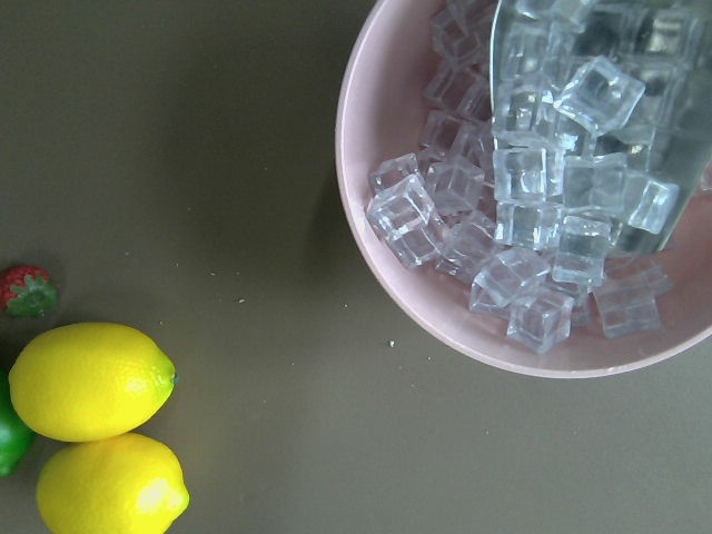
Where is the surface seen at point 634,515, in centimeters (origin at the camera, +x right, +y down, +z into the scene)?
(17.4, 15.7, 32.1)

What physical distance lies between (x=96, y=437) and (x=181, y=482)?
0.182 ft

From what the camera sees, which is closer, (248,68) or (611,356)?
(611,356)

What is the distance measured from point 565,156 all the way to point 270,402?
0.732ft

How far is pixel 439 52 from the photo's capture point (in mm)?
258

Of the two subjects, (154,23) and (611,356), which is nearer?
(611,356)

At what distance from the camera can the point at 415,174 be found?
242 mm

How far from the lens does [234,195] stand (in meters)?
0.31

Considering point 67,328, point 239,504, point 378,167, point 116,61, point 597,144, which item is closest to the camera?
point 597,144

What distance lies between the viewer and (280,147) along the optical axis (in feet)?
1.01

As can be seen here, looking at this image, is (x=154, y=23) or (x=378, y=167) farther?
(x=154, y=23)

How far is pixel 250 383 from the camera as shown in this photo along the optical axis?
1.066ft

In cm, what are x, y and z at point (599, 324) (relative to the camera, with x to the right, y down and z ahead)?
(11.4, 2.8, 24.2)

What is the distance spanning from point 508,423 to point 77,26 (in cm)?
35.7

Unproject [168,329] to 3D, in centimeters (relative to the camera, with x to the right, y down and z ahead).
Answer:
(-11.9, 4.1, 32.4)

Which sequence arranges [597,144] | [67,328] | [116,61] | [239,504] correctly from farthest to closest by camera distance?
[239,504], [116,61], [67,328], [597,144]

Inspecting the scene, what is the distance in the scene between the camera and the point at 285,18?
0.30 meters

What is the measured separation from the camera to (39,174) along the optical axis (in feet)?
1.04

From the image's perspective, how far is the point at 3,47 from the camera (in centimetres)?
31.1

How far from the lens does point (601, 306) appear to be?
0.24m

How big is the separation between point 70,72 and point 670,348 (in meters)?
0.35

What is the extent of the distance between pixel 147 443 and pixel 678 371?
1.051 ft

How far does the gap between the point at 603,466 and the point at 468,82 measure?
0.24 metres
